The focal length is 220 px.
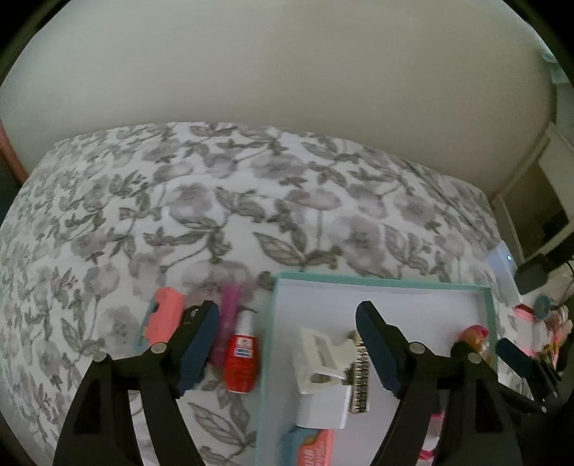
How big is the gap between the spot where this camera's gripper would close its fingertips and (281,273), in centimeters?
6.7

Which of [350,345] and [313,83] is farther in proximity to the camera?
[313,83]

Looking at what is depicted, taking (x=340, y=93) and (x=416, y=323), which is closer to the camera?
(x=416, y=323)

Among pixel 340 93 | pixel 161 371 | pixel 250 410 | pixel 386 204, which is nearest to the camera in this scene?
pixel 161 371

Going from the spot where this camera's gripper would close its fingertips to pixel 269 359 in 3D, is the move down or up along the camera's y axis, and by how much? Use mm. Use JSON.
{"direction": "down", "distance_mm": 69}

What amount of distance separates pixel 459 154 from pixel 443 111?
112 mm

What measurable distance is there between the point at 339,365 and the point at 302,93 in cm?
40.3

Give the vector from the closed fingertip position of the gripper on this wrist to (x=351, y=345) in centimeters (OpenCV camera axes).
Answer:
(5.5, 4.9, 3.7)

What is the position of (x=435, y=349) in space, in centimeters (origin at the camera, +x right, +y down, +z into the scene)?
(17.3, 11.9, 19.1)

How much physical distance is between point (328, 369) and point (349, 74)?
1.354 feet

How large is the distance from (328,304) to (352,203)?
140mm

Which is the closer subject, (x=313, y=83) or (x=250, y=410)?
(x=250, y=410)

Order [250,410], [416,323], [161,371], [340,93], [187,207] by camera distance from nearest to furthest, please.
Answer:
[161,371], [250,410], [416,323], [187,207], [340,93]

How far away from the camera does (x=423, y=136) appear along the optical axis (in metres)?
0.337

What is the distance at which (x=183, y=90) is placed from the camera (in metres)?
0.322

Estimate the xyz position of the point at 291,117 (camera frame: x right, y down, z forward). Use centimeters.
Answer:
(1.0, -24.1, 36.4)

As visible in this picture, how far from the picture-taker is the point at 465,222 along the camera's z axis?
0.956 ft

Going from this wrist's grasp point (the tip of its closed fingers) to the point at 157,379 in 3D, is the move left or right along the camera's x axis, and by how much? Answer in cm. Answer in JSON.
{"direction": "left", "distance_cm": 4.3}

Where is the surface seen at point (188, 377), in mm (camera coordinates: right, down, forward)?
(-37, 50, 67)

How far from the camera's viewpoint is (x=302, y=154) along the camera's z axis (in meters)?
0.318

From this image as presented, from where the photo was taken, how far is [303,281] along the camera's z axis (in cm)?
20.9

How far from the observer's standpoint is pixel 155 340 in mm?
149

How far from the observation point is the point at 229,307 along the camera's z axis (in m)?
0.195

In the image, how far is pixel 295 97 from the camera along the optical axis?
0.331 m

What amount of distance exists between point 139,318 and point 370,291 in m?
0.250

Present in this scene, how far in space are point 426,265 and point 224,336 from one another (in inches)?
9.89

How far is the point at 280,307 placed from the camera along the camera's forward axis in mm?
208
